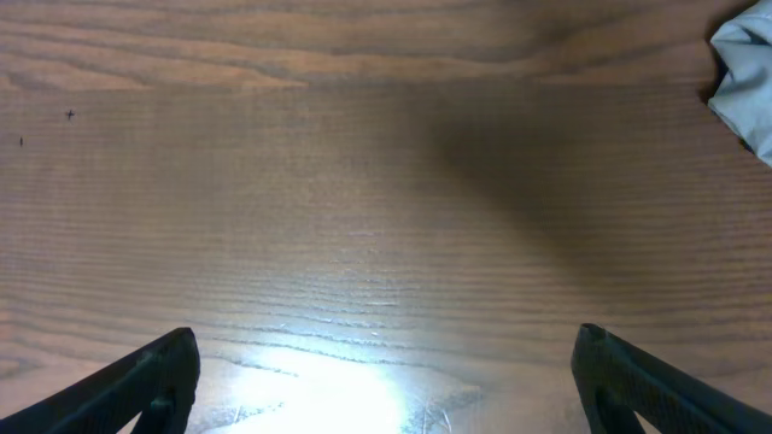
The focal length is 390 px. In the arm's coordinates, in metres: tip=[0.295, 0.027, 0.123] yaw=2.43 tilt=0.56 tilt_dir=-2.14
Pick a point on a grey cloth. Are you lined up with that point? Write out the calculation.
Grey cloth: pixel (741, 101)
Going straight down, the gripper lands at: (403, 303)
Offset right in the picture ≈ 0.179 m
Offset up in the picture ≈ 0.108 m
Picture right, in the arm's axes = (cos(yaw), sin(yaw)) = (cos(2.43), sin(2.43)) = (-0.757, 0.653)
Picture up, in the arm's axes = (-sin(yaw), cos(yaw)) = (-0.653, -0.757)
Move = offset right * picture right + offset up * picture up = 0.179 * (-0.757, 0.653) + 0.108 * (-0.653, -0.757) = (-0.206, 0.035) m
Goal = tip + move = (0.295, 0.027) + (-0.206, 0.035) = (0.089, 0.062) m
Distance to move = sqrt((-0.206)^2 + 0.035^2) = 0.209 m
Lined up (within 0.02 m)? 0.209 >= 0.02, so no
